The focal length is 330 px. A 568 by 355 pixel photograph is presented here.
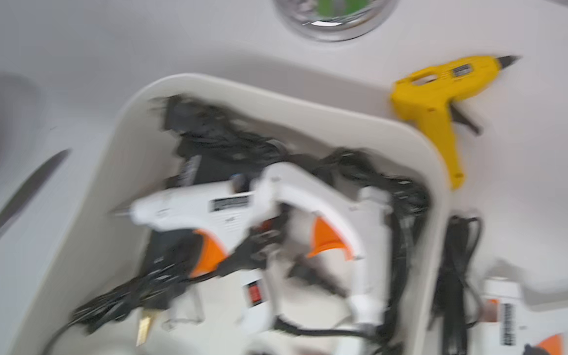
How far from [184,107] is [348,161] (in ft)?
0.473

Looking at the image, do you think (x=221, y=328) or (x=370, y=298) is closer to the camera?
(x=370, y=298)

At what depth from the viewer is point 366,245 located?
244 millimetres

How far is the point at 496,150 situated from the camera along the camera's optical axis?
0.941ft

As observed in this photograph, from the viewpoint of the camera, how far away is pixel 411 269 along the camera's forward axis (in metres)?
0.248

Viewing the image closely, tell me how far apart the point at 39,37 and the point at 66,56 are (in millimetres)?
43

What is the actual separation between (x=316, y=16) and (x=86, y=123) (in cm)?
25.5

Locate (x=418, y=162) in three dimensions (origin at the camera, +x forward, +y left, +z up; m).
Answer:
(0.240, -0.105, 0.010)

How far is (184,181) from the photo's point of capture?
0.985 ft

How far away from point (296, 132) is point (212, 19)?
0.625 ft

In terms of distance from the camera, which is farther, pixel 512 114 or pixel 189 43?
pixel 189 43

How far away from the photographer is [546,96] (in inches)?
11.36

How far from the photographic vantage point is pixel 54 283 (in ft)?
0.938

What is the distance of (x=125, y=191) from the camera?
0.321 metres

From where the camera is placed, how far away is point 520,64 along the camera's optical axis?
305 millimetres

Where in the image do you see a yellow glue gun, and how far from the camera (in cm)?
[441, 96], 29.1 cm

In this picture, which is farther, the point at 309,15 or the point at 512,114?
the point at 309,15

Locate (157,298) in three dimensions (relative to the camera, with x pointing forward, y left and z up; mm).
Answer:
(290, 93, -88)
